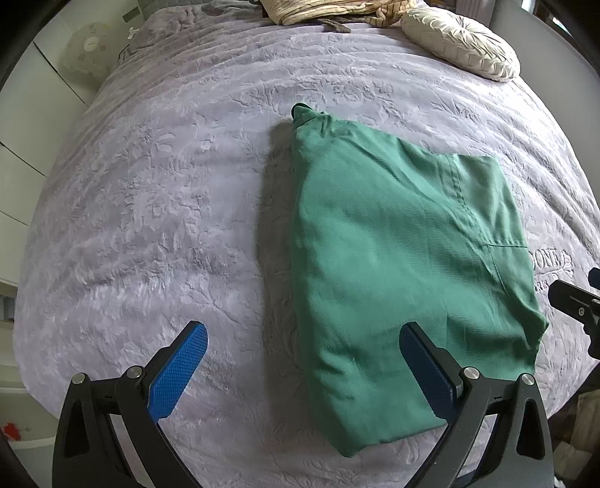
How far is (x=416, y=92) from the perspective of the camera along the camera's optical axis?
0.27m

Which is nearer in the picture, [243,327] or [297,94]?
[243,327]

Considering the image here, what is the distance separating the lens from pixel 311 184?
197 millimetres

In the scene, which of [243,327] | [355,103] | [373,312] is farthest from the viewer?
[355,103]

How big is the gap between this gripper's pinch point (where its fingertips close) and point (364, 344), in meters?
0.06

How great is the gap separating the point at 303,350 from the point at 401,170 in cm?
18.5

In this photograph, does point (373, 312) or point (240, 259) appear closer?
point (373, 312)

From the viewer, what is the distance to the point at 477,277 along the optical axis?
175 millimetres

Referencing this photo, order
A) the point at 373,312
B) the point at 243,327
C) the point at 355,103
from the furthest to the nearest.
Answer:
the point at 355,103 > the point at 243,327 > the point at 373,312

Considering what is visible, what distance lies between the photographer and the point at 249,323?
20.9 centimetres

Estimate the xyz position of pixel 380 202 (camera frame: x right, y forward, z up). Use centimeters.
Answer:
(6.8, 18.9, 4.6)

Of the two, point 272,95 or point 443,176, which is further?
point 272,95

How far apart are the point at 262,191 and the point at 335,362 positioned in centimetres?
19.4

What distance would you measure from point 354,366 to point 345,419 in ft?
0.14

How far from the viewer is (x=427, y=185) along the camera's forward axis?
0.20 m

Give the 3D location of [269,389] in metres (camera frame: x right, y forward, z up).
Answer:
(-0.031, 0.188, -0.125)

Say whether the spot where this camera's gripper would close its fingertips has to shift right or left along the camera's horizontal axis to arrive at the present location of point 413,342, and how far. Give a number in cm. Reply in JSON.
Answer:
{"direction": "right", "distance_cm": 5.3}

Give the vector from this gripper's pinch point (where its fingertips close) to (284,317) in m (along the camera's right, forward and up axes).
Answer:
(-0.017, 0.079, -0.023)

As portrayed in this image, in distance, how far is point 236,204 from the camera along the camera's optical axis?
9.94 inches

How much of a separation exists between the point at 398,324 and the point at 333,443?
111 millimetres

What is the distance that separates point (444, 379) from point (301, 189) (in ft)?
0.58

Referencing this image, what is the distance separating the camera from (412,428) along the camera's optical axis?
5.13 inches

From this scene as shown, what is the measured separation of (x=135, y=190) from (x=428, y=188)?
14.83 inches

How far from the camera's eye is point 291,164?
260 millimetres

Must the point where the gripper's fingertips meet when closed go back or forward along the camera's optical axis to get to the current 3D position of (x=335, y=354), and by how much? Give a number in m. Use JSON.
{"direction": "forward", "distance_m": 0.027}

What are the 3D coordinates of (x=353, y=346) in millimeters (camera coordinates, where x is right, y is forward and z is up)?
(38, 159, -67)

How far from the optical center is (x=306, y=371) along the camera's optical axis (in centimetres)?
16.6
